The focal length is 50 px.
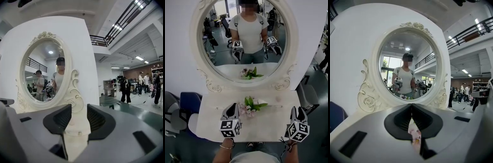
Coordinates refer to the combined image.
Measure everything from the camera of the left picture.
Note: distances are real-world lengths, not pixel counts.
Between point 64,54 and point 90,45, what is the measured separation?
0.268 m

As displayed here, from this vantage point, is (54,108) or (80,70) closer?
(54,108)

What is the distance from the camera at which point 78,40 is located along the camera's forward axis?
1.184 ft

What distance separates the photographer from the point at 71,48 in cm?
33.2

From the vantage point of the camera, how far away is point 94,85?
0.387 meters

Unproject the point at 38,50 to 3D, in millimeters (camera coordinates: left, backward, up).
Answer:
(397, -305, 291)

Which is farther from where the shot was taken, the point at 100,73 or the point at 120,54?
the point at 100,73

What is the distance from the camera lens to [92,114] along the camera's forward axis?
3.39 inches

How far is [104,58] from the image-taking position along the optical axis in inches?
112.09

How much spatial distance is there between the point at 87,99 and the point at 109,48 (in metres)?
2.838

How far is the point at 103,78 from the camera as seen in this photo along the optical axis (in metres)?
3.422

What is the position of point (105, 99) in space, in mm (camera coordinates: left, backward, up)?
(-1339, -2461, -995)

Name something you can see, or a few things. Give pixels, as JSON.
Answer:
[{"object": "small round knob", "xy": [79, 134]}]

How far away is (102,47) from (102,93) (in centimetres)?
294.0

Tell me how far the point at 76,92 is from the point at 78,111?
13.9 centimetres

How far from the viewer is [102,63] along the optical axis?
3461mm

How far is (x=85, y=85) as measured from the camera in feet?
1.213

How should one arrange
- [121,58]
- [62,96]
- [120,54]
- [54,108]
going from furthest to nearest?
[121,58] > [120,54] > [62,96] > [54,108]
